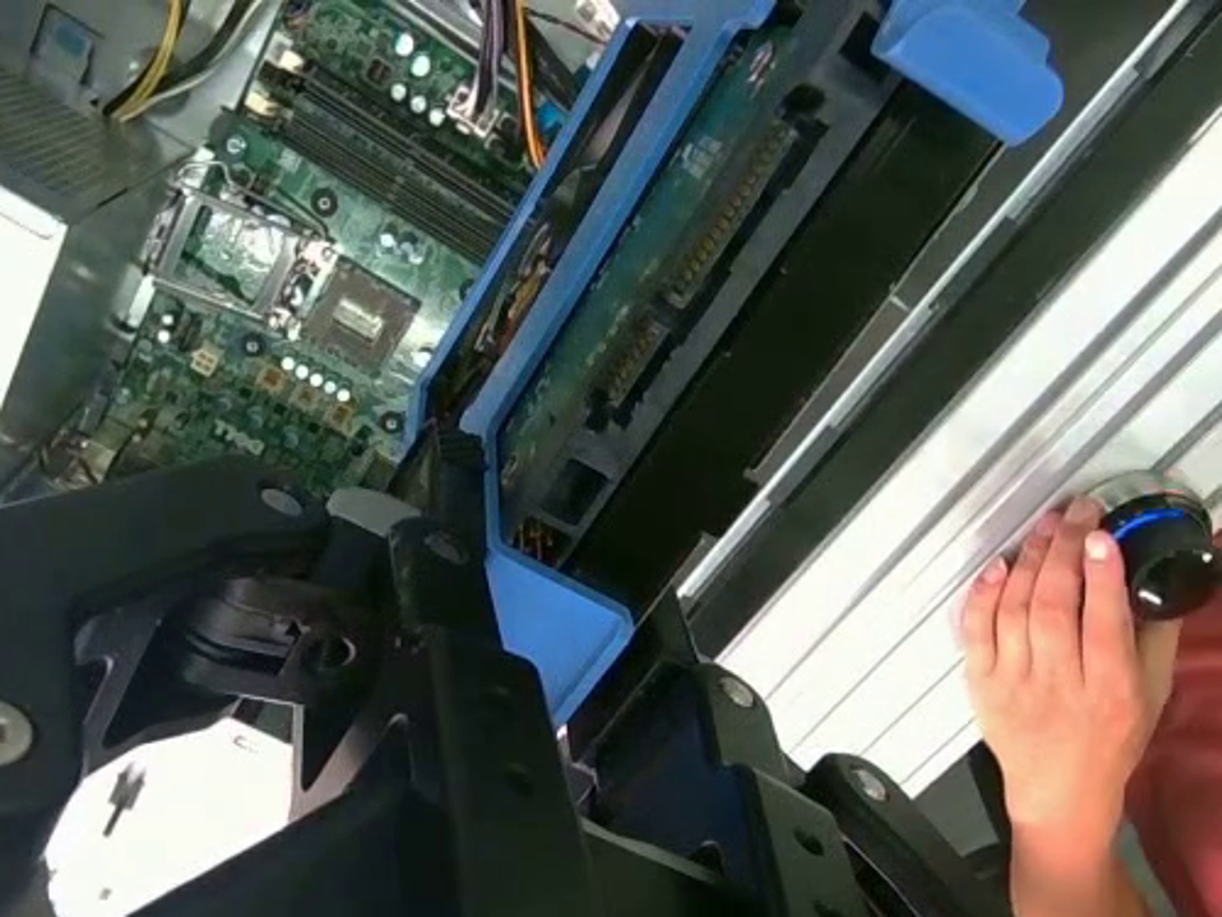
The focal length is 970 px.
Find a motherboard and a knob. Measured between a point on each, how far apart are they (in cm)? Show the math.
Motherboard: at (336, 270), depth ≈ 43.4 cm
Knob: at (1164, 548), depth ≈ 47.1 cm
Difference across the image ≈ 42.0 cm
Depth difference = 47.1 - 43.4 = 3.7 cm
Distance = √(difference across the image² + depth difference²) = √(42.0² + 3.7²) = 42.2 cm
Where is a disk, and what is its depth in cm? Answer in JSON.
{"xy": [678, 270], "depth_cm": 11.7}
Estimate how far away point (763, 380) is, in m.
0.12
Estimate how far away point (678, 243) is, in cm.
11.7
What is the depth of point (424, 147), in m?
0.40
